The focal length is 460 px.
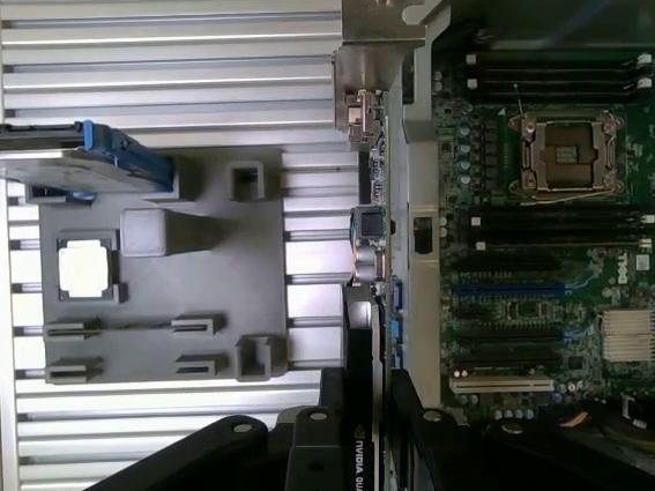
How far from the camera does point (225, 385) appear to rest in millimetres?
418

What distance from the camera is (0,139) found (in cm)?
25.9

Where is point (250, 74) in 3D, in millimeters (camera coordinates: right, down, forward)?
(-70, -154, 411)

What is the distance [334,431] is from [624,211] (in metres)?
0.390

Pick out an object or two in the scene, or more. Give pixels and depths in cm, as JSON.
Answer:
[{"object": "gpu", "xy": [362, 332], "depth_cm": 15.0}]

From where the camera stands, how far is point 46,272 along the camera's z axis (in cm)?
40.5

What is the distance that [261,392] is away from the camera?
418 mm

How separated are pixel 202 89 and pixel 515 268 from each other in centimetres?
32.0

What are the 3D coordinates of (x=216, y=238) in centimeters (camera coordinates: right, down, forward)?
(-9.8, -0.6, 40.7)

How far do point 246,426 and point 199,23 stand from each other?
1.313 feet

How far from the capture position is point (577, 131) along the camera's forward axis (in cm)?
38.8

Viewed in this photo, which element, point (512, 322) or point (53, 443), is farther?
point (53, 443)

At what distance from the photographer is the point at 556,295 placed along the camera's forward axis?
15.46 inches

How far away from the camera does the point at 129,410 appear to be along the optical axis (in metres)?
0.418

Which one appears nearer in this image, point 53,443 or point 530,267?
point 530,267

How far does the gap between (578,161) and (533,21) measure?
0.124m

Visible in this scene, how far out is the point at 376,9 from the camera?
0.445ft
